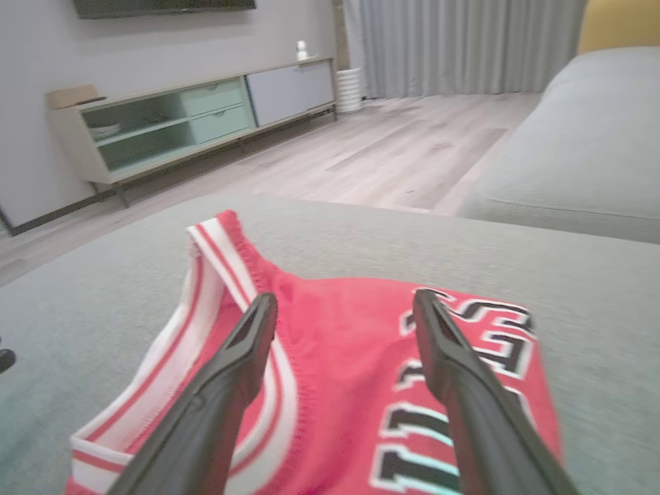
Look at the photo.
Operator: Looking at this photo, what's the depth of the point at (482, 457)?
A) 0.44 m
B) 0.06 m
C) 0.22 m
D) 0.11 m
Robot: B
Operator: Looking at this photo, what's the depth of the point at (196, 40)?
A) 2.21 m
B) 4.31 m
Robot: A
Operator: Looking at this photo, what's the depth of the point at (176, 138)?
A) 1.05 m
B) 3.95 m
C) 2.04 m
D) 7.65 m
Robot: C
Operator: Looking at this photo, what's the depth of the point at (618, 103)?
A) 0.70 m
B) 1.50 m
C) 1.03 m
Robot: A
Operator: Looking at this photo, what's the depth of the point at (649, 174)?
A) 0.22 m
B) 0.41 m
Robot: B
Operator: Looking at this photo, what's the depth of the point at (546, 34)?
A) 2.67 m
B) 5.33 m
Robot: A
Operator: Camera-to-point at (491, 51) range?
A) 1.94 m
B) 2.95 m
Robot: B
